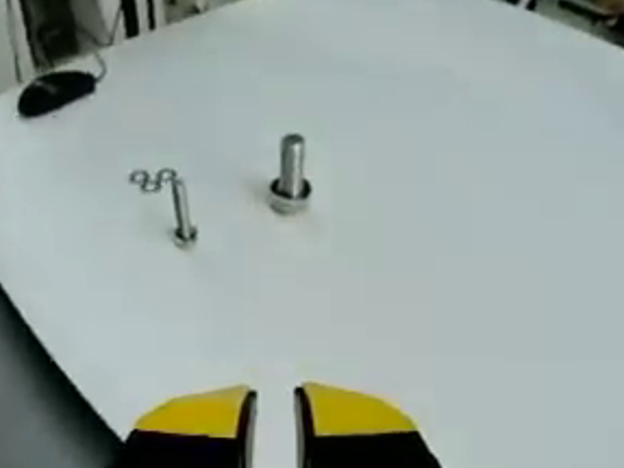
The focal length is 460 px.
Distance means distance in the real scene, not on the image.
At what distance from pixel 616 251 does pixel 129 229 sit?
0.453m

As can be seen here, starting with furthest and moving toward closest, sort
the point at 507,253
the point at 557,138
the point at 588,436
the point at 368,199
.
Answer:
the point at 557,138
the point at 368,199
the point at 507,253
the point at 588,436

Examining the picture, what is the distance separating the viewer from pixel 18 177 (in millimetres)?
400

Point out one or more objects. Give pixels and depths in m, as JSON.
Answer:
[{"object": "stud", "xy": [290, 175], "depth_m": 0.371}]

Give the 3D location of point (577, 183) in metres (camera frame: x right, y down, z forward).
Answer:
(0.299, -0.047, 0.451)

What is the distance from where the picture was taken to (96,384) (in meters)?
0.262

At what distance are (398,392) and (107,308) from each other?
20.9 centimetres

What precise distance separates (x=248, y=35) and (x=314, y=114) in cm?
27.0

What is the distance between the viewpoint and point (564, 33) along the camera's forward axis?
0.877 m

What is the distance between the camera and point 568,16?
3.751m

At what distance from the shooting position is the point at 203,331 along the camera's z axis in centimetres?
30.2

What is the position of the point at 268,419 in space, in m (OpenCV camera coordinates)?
(-0.024, 0.112, 0.261)

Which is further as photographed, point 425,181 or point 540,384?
point 425,181

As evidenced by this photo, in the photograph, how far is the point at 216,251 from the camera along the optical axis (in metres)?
0.356

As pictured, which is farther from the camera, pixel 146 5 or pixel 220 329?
pixel 146 5

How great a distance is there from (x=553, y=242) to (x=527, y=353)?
13.1 centimetres

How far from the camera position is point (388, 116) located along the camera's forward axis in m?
0.521

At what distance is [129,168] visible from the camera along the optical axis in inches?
16.67
